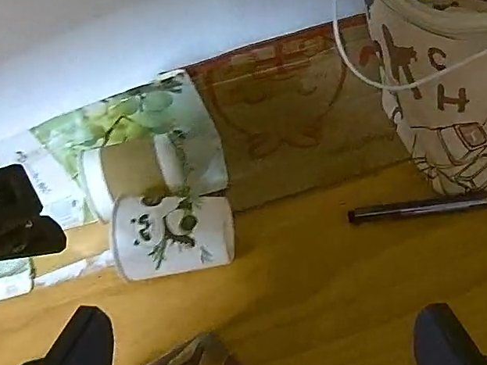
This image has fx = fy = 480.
<question>Suppose the picture is shown in a mirror. Does the white plastic cup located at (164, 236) then appear on the right?</question>
<answer>yes</answer>
<question>If the left and right halves of the photo were swapped, would the white plastic cup end up in the right half?</question>
<answer>yes</answer>
